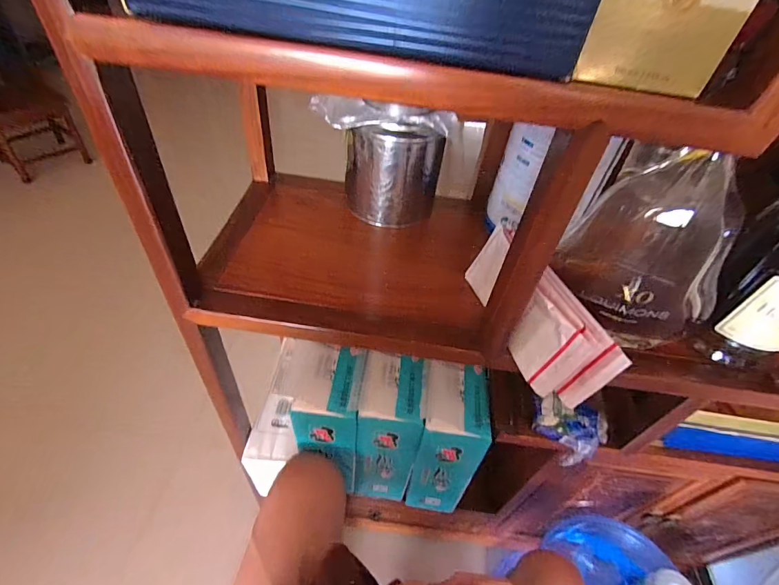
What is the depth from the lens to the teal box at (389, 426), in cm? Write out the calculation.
Opposite edges: (395, 355), (385, 499)
Physical span across the line of sight ≈ 23.2 cm
Span in pixels = √((395 - 385)² + (499 - 355)²) = 144 px
Focal length ≈ 390 px
Depth = focal length · physical span / span in pixels = 390 · 23.2 / 144 = 62.8 cm
